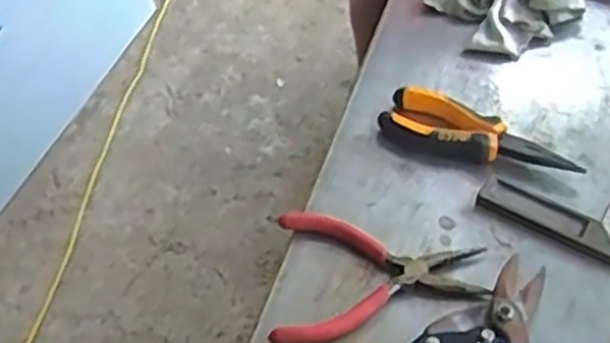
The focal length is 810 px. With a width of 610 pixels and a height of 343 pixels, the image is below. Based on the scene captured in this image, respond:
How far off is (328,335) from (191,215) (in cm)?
107.5

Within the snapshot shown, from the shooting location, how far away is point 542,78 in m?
0.69

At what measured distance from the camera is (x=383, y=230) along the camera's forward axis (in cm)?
57.6

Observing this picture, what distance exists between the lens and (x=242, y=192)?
1.60 m

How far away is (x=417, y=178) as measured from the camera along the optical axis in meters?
0.61

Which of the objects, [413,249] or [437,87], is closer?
[413,249]

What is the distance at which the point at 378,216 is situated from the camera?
586 mm

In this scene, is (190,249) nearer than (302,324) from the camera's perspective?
No

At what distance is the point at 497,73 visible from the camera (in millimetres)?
693

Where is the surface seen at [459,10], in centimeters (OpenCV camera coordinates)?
(14.5, -15.1, 74.4)

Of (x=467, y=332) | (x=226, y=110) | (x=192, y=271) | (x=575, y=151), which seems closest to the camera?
(x=467, y=332)

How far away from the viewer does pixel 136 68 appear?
1861mm

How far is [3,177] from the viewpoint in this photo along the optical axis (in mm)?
1842

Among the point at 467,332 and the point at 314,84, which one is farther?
the point at 314,84

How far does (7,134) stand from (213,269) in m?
0.68

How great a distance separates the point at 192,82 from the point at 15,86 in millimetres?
447

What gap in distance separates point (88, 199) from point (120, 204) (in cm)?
6.8

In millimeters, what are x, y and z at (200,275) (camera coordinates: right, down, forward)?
(-184, 184, 1472)

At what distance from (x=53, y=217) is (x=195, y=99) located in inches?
15.95

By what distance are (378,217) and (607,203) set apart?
173 millimetres

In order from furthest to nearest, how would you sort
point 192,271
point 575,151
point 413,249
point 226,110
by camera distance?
point 226,110
point 192,271
point 575,151
point 413,249

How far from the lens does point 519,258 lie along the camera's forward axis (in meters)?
0.55

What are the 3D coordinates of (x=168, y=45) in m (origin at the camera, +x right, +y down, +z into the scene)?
(-0.317, -0.296, 1.924)
